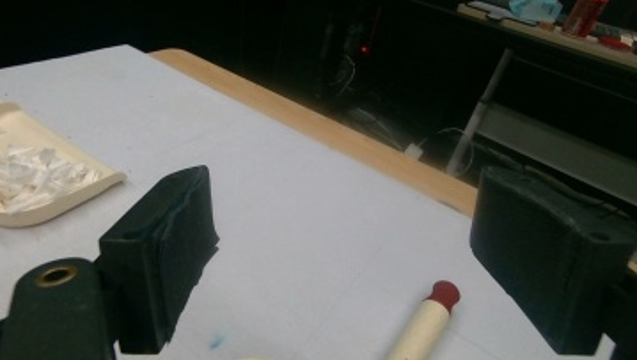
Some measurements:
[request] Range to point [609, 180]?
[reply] 146.0 cm
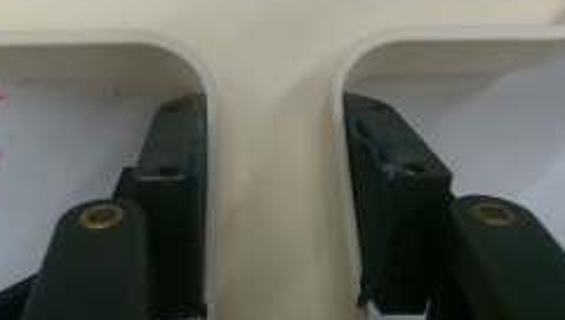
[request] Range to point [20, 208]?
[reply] 12.8 cm
